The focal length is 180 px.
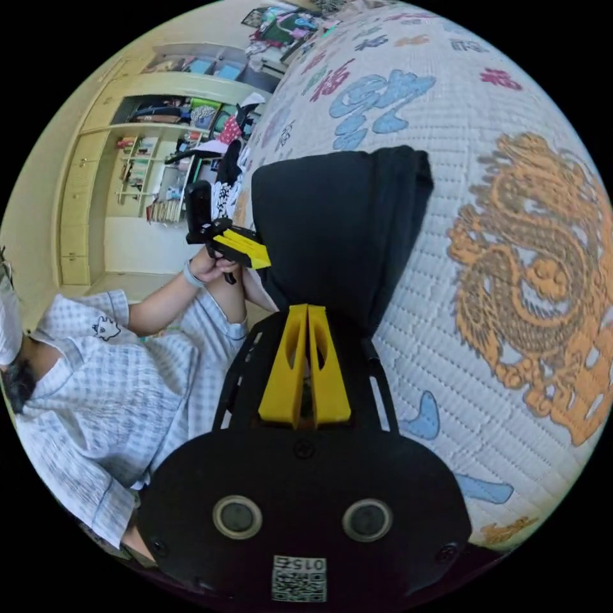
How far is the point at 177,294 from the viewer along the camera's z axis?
1.127 ft

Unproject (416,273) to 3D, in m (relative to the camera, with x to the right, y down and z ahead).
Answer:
(0.071, -0.025, 0.103)

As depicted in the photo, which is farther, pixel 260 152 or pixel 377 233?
pixel 260 152

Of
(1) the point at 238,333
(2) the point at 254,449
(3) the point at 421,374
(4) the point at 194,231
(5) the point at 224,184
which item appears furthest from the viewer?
(5) the point at 224,184

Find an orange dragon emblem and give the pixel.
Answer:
(543, 287)

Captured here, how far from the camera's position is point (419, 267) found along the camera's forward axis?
10.1 cm

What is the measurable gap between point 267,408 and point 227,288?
0.476m

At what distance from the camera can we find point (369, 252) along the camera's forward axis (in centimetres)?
12.1

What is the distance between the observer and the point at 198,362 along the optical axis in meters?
0.305

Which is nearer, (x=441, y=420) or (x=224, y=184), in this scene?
(x=441, y=420)

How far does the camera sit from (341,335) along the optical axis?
0.309 ft

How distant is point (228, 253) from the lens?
0.226 metres

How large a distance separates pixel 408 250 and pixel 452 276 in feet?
0.112

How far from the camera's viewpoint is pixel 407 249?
105mm

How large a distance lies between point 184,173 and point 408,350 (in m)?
2.800

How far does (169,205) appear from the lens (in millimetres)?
1578

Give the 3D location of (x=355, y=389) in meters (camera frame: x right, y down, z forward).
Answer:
(0.020, 0.032, 0.068)

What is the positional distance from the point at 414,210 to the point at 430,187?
0.021 m
